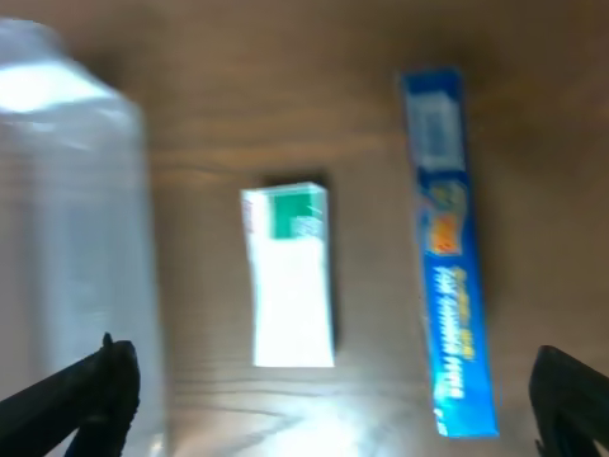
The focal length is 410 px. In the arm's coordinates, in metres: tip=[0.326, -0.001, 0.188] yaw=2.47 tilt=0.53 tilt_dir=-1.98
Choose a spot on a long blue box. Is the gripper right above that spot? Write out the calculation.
Long blue box: pixel (449, 248)
Spot straight below the gripper: (376, 299)
Offset right in the picture ≈ 0.039 m
Offset up in the picture ≈ 0.032 m
Picture right, in the arm's axes = (cos(yaw), sin(yaw)) = (cos(2.47), sin(2.47)) = (-0.783, 0.622)
Picture up, in the arm's axes = (-sin(yaw), cos(yaw)) = (-0.622, -0.783)
Move = offset right × picture right + offset up × picture up = 0.039 × (-0.783, 0.622) + 0.032 × (-0.622, -0.783) = (-0.050, -0.001) m
Target = tip + move = (0.326, -0.001) + (-0.050, -0.001) = (0.276, -0.002) m
Distance to move = √((-0.050)² + (-0.001)²) = 0.050 m
Lined up (within 0.02 m)? 0.050 ≥ 0.02, so no
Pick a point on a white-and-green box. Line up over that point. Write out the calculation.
White-and-green box: pixel (291, 273)
Spot straight below the gripper: (376, 299)
Offset right in the picture ≈ -0.055 m
Offset up in the picture ≈ 0.018 m
Picture right, in the arm's axes = (cos(yaw), sin(yaw)) = (cos(2.47), sin(2.47)) = (-0.783, 0.622)
Picture up, in the arm's axes = (-sin(yaw), cos(yaw)) = (-0.622, -0.783)
Move = offset right × picture right + offset up × picture up = -0.055 × (-0.783, 0.622) + 0.018 × (-0.622, -0.783) = (0.032, -0.048) m
Target = tip + move = (0.326, -0.001) + (0.032, -0.048) = (0.358, -0.049) m
Distance to move = √(0.032² + (-0.048)²) = 0.058 m
Lined up to begin with (within 0.02 m)? 0.058 ≥ 0.02, so no
